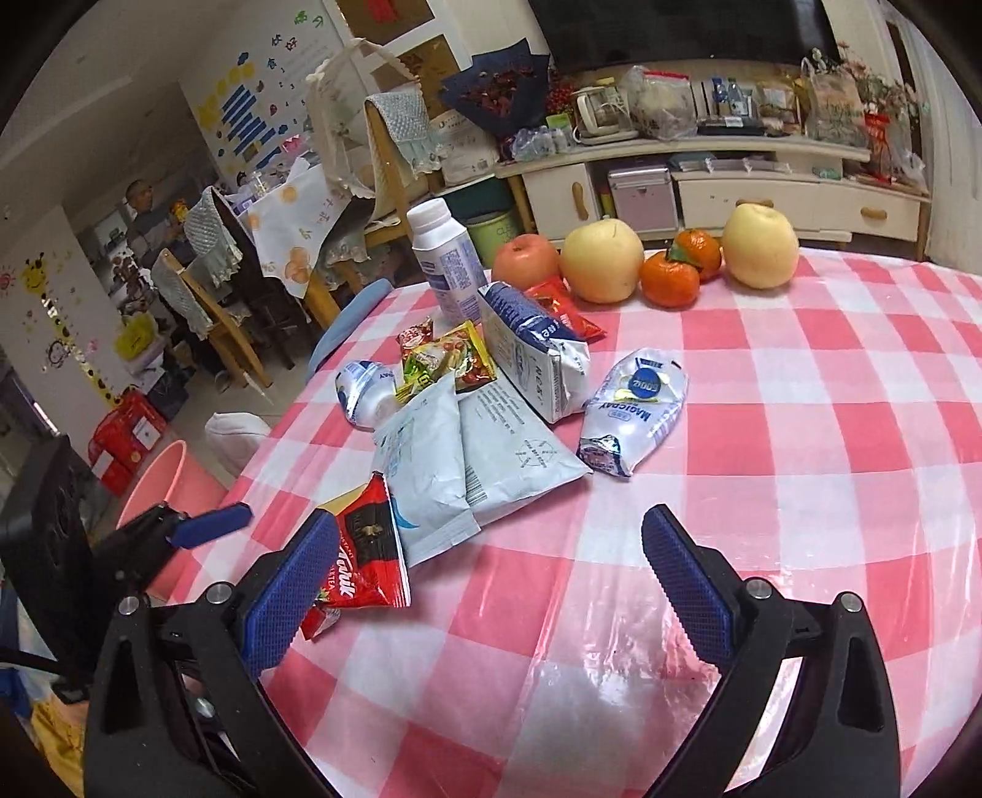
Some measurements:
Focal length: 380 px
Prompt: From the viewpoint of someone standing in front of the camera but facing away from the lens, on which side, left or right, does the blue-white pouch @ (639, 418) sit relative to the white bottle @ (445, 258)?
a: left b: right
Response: b: right

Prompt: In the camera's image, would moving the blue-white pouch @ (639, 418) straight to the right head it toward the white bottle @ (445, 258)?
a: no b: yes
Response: a: no

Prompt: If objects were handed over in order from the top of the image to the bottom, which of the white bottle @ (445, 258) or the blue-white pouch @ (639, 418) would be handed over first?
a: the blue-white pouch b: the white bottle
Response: b: the white bottle

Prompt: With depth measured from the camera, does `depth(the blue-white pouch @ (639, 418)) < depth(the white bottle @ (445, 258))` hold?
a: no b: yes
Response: b: yes

